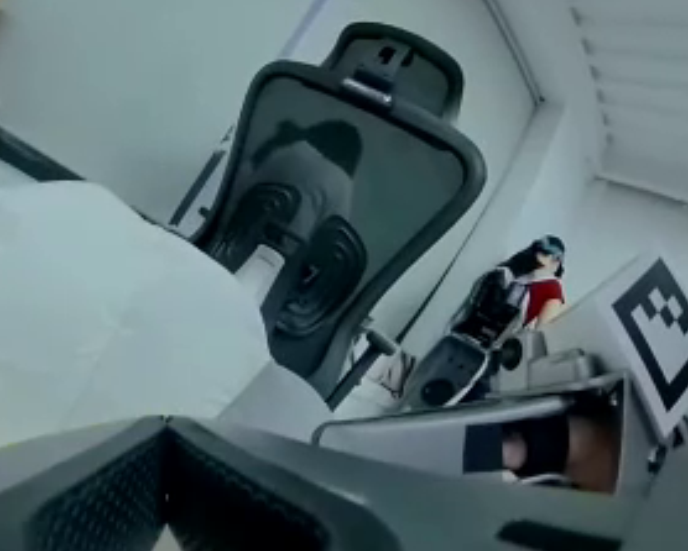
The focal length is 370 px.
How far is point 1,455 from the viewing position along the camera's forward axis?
0.054m

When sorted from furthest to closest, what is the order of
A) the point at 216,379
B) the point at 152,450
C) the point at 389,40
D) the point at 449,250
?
1. the point at 449,250
2. the point at 389,40
3. the point at 216,379
4. the point at 152,450

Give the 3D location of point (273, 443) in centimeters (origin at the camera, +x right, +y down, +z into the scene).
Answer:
(-1.6, 4.4, 9.6)

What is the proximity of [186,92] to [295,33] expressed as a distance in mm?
532

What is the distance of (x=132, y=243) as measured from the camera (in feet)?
1.403

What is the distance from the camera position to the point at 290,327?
0.810 meters

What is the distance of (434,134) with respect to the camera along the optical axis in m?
0.715

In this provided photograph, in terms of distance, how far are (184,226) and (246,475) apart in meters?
1.398

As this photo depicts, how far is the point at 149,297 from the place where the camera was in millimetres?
429

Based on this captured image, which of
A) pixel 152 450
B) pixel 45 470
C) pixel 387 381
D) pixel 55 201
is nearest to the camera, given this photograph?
pixel 45 470

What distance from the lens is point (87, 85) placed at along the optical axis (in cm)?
91.9

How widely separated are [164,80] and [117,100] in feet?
0.609

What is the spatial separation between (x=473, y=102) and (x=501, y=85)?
0.337 meters

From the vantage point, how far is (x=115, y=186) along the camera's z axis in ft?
3.630

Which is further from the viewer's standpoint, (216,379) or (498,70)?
(498,70)

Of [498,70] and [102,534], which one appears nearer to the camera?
[102,534]

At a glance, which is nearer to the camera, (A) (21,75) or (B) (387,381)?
(A) (21,75)

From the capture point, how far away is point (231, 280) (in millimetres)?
536

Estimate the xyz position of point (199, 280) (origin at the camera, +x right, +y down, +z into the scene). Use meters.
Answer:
(-0.191, 0.009, 0.485)

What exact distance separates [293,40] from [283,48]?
5.9 centimetres

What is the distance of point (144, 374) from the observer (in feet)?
1.343

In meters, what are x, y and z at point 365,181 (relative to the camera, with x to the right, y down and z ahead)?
(0.047, -0.185, 0.773)

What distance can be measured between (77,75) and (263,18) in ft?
2.451
